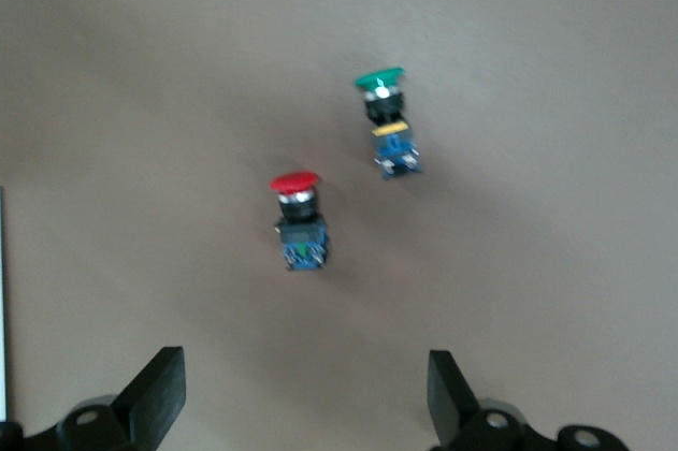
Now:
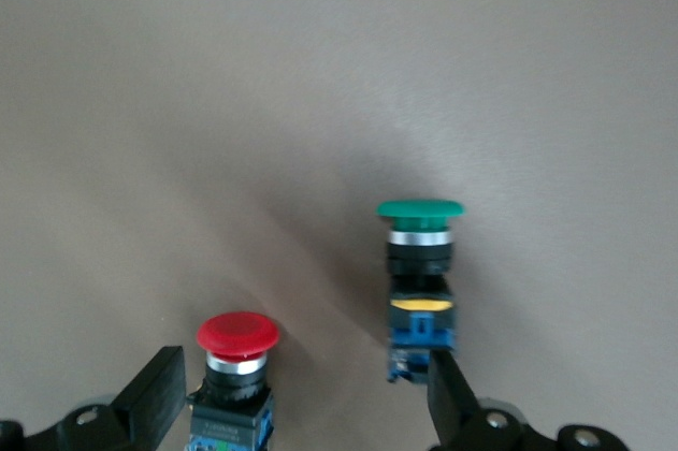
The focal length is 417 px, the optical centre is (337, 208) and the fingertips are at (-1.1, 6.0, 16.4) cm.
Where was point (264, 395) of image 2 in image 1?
[317, 215]
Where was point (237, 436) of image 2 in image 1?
[308, 236]
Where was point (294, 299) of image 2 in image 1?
[321, 156]
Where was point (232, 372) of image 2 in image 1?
[295, 201]
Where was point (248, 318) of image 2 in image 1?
[297, 173]
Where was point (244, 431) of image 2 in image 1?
[310, 232]
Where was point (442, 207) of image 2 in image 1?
[390, 72]
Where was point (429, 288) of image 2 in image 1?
[393, 120]
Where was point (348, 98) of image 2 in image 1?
[321, 21]
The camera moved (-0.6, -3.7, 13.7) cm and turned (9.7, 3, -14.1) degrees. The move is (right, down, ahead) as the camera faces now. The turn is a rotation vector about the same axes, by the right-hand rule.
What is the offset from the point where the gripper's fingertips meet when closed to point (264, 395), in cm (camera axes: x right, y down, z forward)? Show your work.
Same point in image 1: (317, 215)
Lens distortion: small
Without the rotation = (317, 215) rotated by (-9.7, -3, 14.1) degrees = (285, 278)
Disparity in y = 278 − 395 = -117 px
Pixels from centre = 278 − 208 = 70 px
Depth = (focal length × move down − pixels from centre × move ahead) / disparity = (417 × (-3.7) − 70 × 13.7) / (-117) = (-1542.9 − 959) / (-117) = -2501.9 / (-117) = 21.4 cm
Right of the camera = (x − centre x) × depth / focal length = (264 − 337) × 21.4 / 417 = -3.7 cm
Down from the camera = (y − centre y) × depth / focal length = (395 − 208) × 21.4 / 417 = 9.6 cm
Offset = (right, down, depth) − fingertips = (-3.7, 9.6, 21.4) − (-1.1, 6.0, 16.4) = (-2.6, 3.6, 5.0) cm
Would closing now pinch that exact spot? no
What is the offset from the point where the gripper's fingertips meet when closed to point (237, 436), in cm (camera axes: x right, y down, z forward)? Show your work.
Same point in image 1: (308, 236)
Lens distortion: small
Without the rotation = (308, 236) rotated by (-9.7, -3, 14.1) degrees = (270, 297)
Disparity in y = 297 − 436 = -139 px
Pixels from centre = 297 − 208 = 89 px
Depth = (focal length × move down − pixels from centre × move ahead) / disparity = (417 × (-3.7) − 89 × 13.7) / (-139) = (-1542.9 − 1219.3) / (-139) = -2762.2 / (-139) = 19.9 cm
Right of the camera = (x − centre x) × depth / focal length = (237 − 337) × 19.9 / 417 = -4.8 cm
Down from the camera = (y − centre y) × depth / focal length = (436 − 208) × 19.9 / 417 = 10.9 cm
Offset = (right, down, depth) − fingertips = (-4.8, 10.9, 19.9) − (-1.1, 6.0, 16.4) = (-3.7, 4.9, 3.5) cm
Would closing now pinch that exact spot? no
